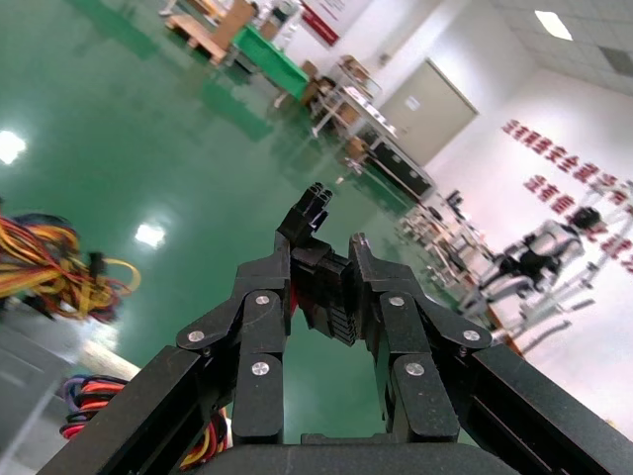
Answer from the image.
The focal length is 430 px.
please estimate depth for the black plug at <306, 213>
1: 0.3 feet
2: 0.5 feet
2

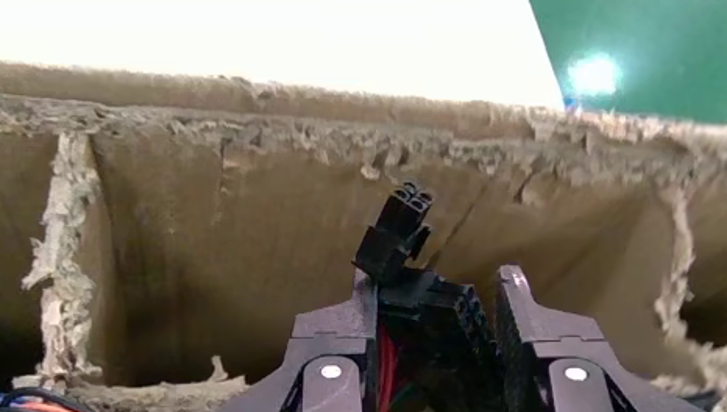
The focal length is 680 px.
please estimate depth for the spot at <337, 39>
1: 0.9 feet
2: 1.2 feet
3: 1.8 feet
3

